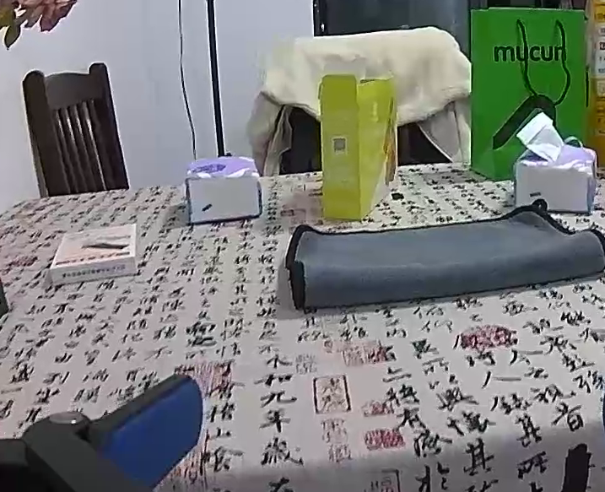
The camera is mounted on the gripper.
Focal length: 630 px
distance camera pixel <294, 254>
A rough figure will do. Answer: I'd estimate 63 cm.
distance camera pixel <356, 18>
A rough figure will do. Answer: I'd estimate 238 cm.
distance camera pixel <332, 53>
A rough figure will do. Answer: I'd estimate 171 cm.
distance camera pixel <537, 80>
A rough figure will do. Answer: I'd estimate 90 cm.
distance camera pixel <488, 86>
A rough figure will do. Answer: I'd estimate 92 cm.
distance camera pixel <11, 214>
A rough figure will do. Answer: I'd estimate 99 cm.
